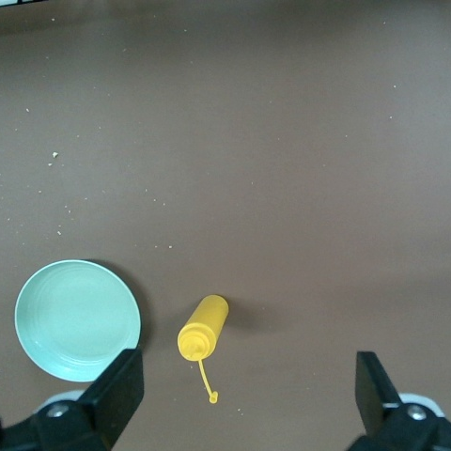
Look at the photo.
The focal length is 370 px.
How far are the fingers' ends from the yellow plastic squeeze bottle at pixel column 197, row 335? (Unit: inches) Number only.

11.7

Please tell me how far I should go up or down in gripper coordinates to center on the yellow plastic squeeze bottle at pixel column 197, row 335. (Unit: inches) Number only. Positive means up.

-4.1

